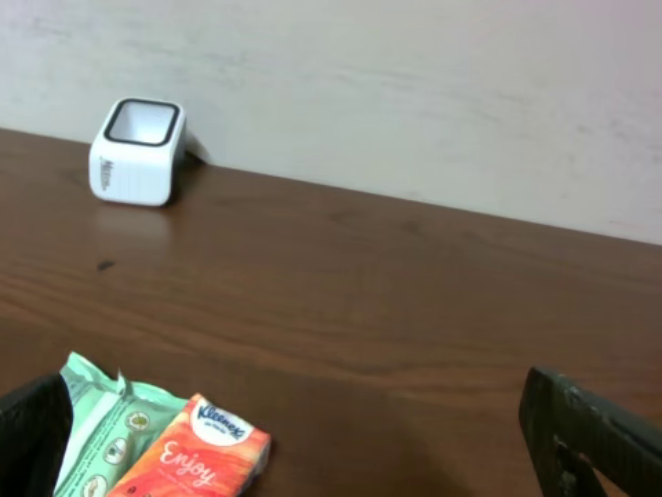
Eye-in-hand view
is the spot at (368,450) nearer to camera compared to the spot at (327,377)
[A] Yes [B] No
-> A
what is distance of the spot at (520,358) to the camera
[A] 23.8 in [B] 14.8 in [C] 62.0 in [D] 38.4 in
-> B
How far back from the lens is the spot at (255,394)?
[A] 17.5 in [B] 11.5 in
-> B
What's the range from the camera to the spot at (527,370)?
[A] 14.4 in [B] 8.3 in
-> A
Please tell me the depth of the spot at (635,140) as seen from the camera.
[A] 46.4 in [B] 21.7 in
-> B
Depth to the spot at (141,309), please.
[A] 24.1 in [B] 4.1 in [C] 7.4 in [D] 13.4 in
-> D
